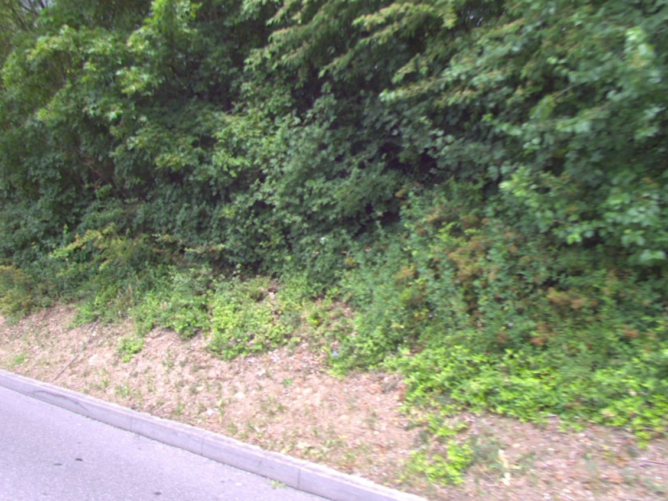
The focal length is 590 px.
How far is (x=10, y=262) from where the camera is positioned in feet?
33.0

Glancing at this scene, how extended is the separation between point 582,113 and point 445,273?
1555mm

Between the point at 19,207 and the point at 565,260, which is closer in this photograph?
the point at 565,260

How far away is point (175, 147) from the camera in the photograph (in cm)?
623

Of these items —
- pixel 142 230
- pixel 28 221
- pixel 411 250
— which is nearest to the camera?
pixel 411 250

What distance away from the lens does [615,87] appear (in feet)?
12.4

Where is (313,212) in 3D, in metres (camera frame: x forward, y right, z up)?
(6.60, -0.24, 0.42)

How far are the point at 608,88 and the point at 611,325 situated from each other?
1.59 metres

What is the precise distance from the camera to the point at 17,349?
25.4 ft

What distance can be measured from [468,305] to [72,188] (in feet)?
22.5

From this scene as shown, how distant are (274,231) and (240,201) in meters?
0.49

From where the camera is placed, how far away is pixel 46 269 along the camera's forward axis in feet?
32.2

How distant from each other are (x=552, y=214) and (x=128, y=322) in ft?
16.5

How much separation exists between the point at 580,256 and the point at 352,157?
99.4 inches

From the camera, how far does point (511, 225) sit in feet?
15.2

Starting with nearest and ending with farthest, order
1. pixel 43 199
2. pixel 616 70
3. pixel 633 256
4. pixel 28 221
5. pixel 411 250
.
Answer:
pixel 616 70 → pixel 633 256 → pixel 411 250 → pixel 28 221 → pixel 43 199

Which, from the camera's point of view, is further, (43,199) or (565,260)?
(43,199)

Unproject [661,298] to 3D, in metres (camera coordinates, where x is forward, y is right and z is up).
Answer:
(3.58, 1.88, -0.27)

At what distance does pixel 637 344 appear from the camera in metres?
3.68

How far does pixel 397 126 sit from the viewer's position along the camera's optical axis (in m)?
5.61

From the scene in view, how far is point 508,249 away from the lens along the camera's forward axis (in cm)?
375

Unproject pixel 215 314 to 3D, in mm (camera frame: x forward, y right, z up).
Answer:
(6274, -1286, -673)

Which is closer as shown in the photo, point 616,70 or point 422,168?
point 616,70
